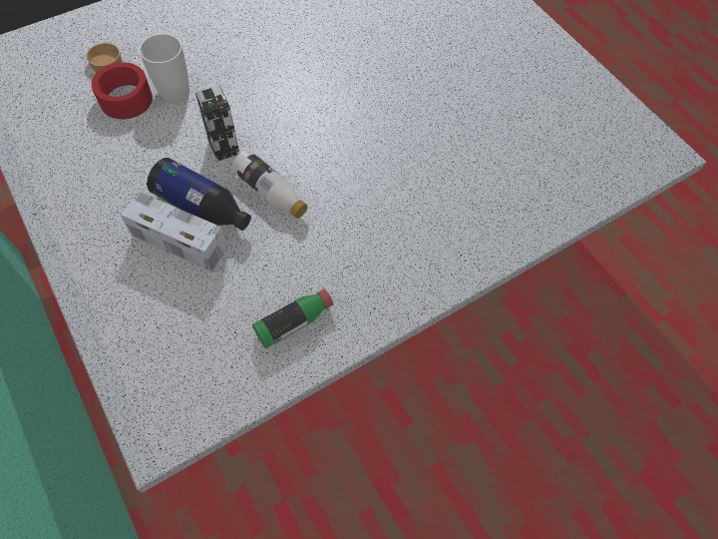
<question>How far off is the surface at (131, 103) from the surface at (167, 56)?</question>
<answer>4.5 in.</answer>
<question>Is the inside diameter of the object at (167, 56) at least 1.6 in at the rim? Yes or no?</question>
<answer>Yes.</answer>
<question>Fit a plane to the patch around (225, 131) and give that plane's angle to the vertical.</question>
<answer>0°.</answer>
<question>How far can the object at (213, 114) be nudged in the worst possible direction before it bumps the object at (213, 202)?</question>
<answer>2.4 in.</answer>
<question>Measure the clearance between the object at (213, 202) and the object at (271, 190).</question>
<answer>1.6 in.</answer>
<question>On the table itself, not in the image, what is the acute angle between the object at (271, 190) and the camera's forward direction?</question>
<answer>50°.</answer>
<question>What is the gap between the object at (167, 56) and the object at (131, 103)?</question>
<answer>0.3 in.</answer>
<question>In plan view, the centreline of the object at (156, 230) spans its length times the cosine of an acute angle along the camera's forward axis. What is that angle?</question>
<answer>69°.</answer>
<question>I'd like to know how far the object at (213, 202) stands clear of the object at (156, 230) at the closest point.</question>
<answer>0.5 in.</answer>
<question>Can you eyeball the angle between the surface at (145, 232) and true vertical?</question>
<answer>0°.</answer>
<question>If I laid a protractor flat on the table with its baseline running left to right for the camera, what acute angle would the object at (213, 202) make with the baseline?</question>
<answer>31°.</answer>
